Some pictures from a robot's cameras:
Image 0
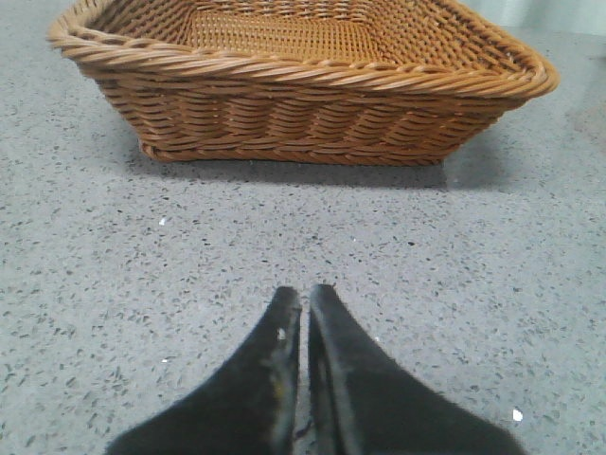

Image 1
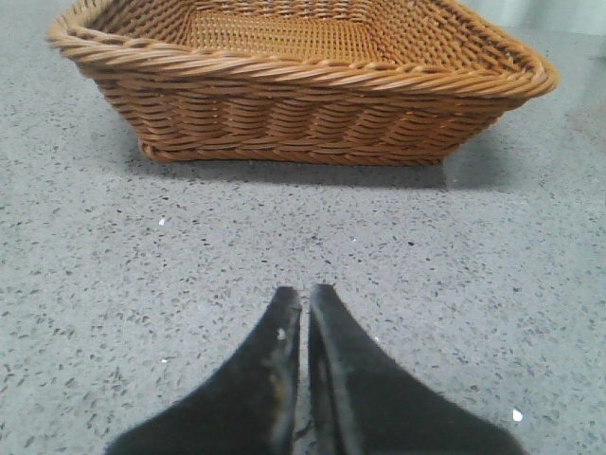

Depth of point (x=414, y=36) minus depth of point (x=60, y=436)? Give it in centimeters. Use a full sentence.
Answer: Measured from the camera, point (x=414, y=36) sits behind point (x=60, y=436) by 23.8 centimeters.
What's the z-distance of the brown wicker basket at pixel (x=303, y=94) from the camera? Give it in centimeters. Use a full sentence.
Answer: The camera is separated from the brown wicker basket at pixel (x=303, y=94) by 20.8 centimeters.
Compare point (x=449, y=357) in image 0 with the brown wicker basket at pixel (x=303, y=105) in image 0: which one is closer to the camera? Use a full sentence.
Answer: Point (x=449, y=357) in image 0 and the brown wicker basket at pixel (x=303, y=105) in image 0 differ in depth, and the closer of them is point (x=449, y=357) in image 0.
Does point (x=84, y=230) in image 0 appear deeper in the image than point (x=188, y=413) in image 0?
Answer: Yes.
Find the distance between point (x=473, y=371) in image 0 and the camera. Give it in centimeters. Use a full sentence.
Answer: In camera coordinates, point (x=473, y=371) in image 0 has a depth of 16.2 centimeters.
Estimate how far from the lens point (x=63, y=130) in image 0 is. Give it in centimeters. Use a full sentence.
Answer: The distance between the lens and point (x=63, y=130) in image 0 is 26.2 centimeters.
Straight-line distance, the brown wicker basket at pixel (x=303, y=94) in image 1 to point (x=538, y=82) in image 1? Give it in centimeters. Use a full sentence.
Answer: The actual distance between the brown wicker basket at pixel (x=303, y=94) in image 1 and point (x=538, y=82) in image 1 is close to 10.7 centimeters.
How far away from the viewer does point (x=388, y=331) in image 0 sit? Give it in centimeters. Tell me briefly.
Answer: The scene depth at point (x=388, y=331) in image 0 is 17.2 centimeters.
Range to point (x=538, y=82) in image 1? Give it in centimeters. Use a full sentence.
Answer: The camera sees point (x=538, y=82) in image 1 at a depth of 21.4 centimeters.
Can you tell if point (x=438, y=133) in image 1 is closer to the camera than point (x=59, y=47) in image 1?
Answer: No.
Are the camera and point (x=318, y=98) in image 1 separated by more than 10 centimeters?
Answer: Yes.
